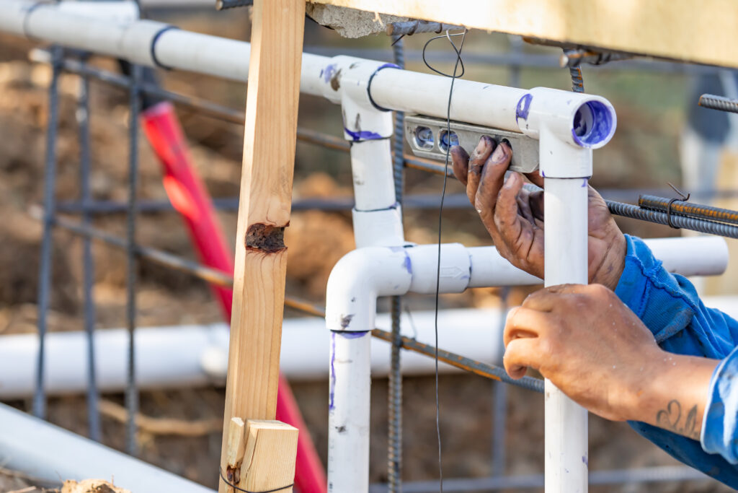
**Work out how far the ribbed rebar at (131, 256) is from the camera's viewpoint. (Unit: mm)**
Somewhere near 1555 millimeters.

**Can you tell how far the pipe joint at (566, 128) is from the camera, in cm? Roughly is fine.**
I'd say 85 centimeters.

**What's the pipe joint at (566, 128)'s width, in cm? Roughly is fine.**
About 6 centimeters, judging by the image.

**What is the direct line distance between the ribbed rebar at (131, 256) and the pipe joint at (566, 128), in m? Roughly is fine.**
They're about 0.85 meters apart.

